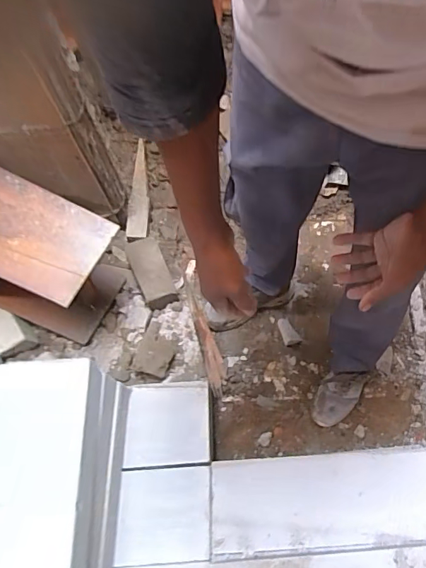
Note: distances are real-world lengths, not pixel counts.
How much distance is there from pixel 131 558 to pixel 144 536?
4.8cm

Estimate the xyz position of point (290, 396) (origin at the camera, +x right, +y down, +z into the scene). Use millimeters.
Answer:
(220, 315, 1145)

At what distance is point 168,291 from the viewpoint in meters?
1.24

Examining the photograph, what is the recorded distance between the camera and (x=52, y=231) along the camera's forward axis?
1064 mm

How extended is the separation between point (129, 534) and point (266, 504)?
1.002 ft

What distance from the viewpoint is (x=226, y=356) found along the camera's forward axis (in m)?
1.20

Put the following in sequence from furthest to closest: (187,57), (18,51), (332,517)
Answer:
(18,51) > (332,517) > (187,57)

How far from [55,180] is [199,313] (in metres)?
0.48

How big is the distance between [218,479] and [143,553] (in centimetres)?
21.6

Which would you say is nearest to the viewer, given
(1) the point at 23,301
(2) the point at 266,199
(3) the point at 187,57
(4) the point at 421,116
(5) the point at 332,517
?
(3) the point at 187,57

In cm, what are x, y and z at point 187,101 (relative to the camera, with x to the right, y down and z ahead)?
(-1.7, -15.8, 41.7)

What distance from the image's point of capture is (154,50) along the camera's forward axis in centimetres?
38.3

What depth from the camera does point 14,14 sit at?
3.067ft

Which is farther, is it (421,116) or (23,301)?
(23,301)

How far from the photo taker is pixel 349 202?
1.41m

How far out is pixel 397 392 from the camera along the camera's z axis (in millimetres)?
1108

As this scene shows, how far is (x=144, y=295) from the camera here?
123.7 centimetres

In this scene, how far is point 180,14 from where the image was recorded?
1.266 ft

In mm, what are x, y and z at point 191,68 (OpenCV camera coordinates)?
(-13, -183, 411)

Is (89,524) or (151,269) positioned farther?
(151,269)

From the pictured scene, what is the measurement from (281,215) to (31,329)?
2.758 ft

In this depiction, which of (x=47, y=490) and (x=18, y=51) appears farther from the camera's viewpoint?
(x=18, y=51)

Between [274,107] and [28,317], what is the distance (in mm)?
914
